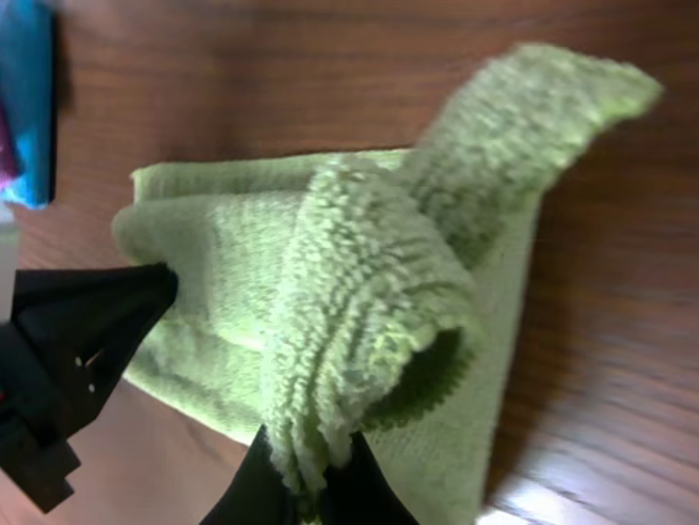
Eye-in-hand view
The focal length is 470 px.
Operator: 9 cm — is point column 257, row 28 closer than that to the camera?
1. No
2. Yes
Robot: 1. No
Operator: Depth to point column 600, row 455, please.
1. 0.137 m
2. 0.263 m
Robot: 1. 0.137 m
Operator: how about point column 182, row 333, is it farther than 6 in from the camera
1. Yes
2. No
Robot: 1. Yes
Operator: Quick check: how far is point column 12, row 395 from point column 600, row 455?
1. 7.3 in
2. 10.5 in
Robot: 1. 7.3 in
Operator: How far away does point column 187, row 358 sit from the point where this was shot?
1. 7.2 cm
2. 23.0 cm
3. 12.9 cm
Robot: 2. 23.0 cm
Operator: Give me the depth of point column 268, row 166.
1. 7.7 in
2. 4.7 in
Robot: 1. 7.7 in
